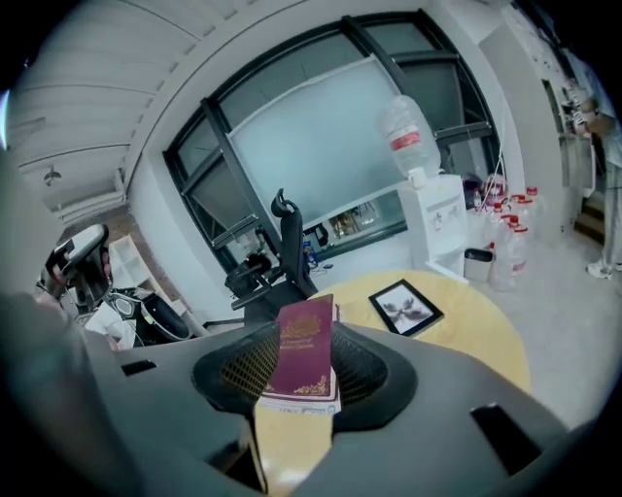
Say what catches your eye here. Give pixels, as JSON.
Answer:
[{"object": "pale book", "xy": [295, 405]}]

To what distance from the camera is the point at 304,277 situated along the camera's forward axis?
3.369 feet

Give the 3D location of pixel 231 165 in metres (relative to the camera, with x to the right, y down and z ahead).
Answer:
(-0.739, -0.818, 1.216)

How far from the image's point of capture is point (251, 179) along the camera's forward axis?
1.343 m

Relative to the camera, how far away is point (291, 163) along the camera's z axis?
1226mm

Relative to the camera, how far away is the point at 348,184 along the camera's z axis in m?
1.224

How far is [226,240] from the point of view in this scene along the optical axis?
1.627 m

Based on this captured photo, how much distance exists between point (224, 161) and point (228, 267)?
1.316 meters

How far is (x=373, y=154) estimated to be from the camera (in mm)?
1070

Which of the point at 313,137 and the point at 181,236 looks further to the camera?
the point at 181,236

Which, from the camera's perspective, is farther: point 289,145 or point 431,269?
point 289,145

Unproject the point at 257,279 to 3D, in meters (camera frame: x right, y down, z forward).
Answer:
(-0.446, 0.259, 1.233)

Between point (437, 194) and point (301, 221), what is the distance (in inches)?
29.80

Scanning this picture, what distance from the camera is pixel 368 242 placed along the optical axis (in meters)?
1.362

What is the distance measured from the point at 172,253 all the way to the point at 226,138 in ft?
5.255

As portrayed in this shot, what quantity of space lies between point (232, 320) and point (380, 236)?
216.4 centimetres

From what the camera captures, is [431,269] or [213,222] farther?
[213,222]

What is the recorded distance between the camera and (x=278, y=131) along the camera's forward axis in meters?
1.110
